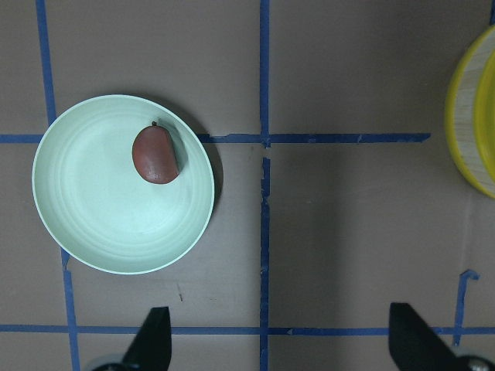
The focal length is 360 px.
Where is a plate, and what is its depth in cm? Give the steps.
Location: (121, 223)
Edges: (57, 119), (188, 250)
Size in the image = sqrt((188 - 57)**2 + (250 - 119)**2) = 185 px
Real size ~ 19.8 cm
Depth = focal length * real size / size in the image = 360 * 19.8 / 185 = 38.5 cm
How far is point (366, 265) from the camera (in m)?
0.433
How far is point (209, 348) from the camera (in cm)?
45.6
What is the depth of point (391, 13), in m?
0.381
